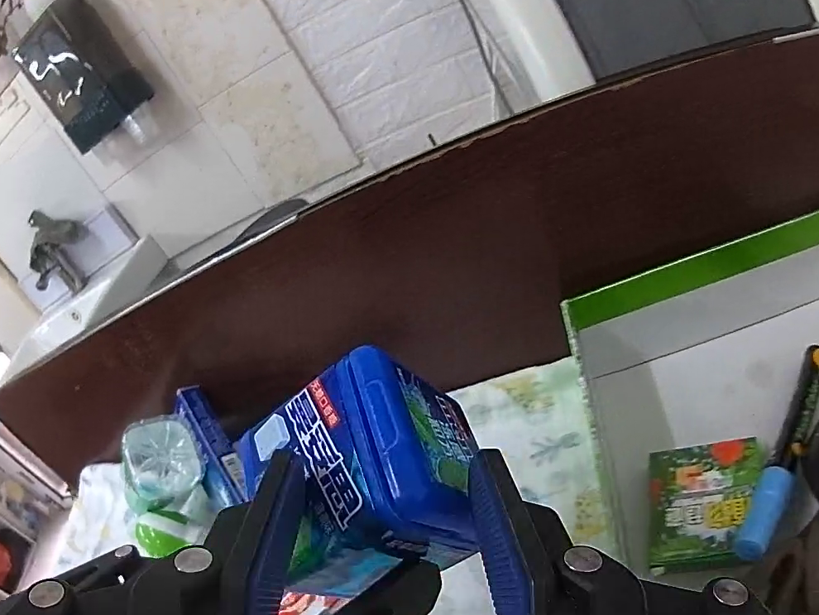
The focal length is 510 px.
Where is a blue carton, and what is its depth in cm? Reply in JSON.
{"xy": [387, 447], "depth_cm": 11.2}
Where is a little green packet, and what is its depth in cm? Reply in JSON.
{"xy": [700, 484], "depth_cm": 19.3}
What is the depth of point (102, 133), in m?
0.669
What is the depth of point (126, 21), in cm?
61.2
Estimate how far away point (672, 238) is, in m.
0.235
